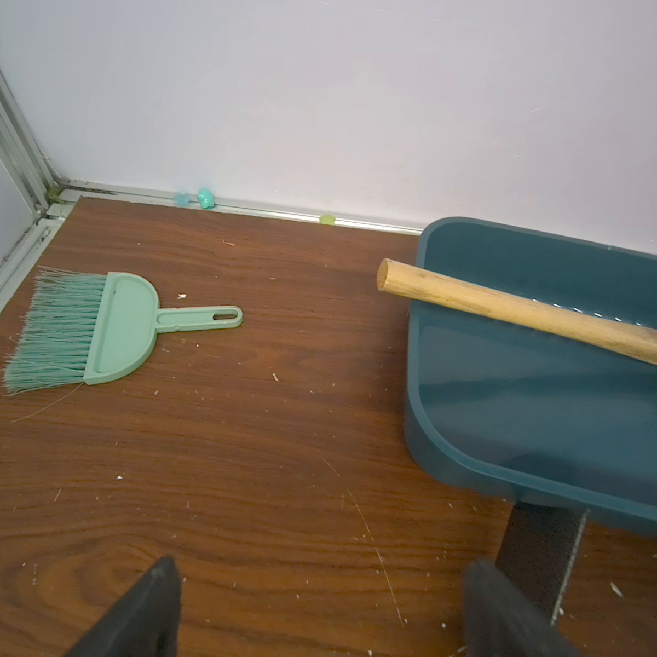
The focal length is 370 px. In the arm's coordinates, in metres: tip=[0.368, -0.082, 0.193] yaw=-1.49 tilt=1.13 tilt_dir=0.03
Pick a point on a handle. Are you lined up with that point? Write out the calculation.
Handle: pixel (651, 345)
Where the gripper would land if it went straight down: (285, 622)
Gap right in the image ≈ 0.298 m
Gap up in the image ≈ 0.181 m
Image right, in the arm's axes = (cos(yaw), sin(yaw)) = (cos(-1.49), sin(-1.49)) = (0.081, -0.997)
Image up, in the arm's axes = (-sin(yaw), cos(yaw)) = (0.997, 0.081)
Move = gap right × image right + gap up × image up = 0.298 × (0.081, -0.997) + 0.181 × (0.997, 0.081) = (0.205, -0.282) m
Goal = tip + move = (0.368, -0.082) + (0.205, -0.282) = (0.573, -0.364) m
Distance to move = √(0.205² + (-0.282)²) = 0.349 m
Lined up (within 0.02 m)? 0.349 ≥ 0.02, so no
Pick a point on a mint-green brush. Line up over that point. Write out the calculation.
Mint-green brush: pixel (96, 318)
Where the gripper would land if it went straight down: (285, 622)
Gap right in the image ≈ -0.187 m
Gap up in the image ≈ 0.217 m
Image right, in the arm's axes = (cos(yaw), sin(yaw)) = (cos(-1.49), sin(-1.49)) = (0.081, -0.997)
Image up, in the arm's axes = (-sin(yaw), cos(yaw)) = (0.997, 0.081)
Move = gap right × image right + gap up × image up = -0.187 × (0.081, -0.997) + 0.217 × (0.997, 0.081) = (0.201, 0.204) m
Goal = tip + move = (0.368, -0.082) + (0.201, 0.204) = (0.569, 0.122) m
Distance to move = √(0.201² + 0.204²) = 0.286 m
Already lined up (within 0.02 m)? 0.286 ≥ 0.02, so no
